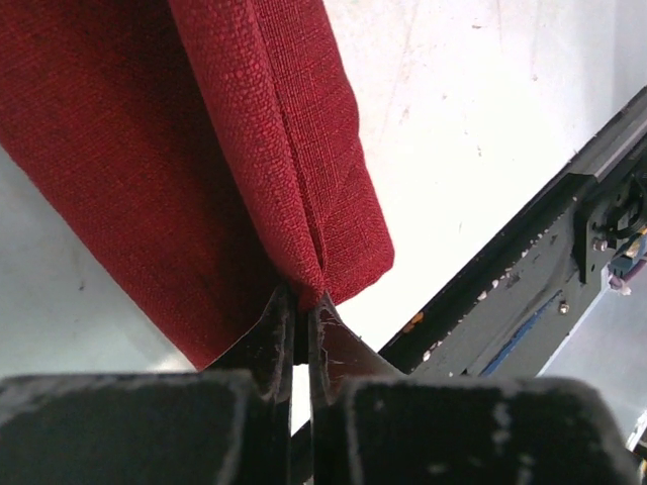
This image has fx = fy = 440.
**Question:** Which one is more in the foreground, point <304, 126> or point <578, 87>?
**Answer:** Point <304, 126>

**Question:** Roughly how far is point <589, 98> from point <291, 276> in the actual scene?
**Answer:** 0.270 meters

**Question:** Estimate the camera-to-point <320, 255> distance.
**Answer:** 0.149 meters

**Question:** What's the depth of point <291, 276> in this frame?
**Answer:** 0.127 meters

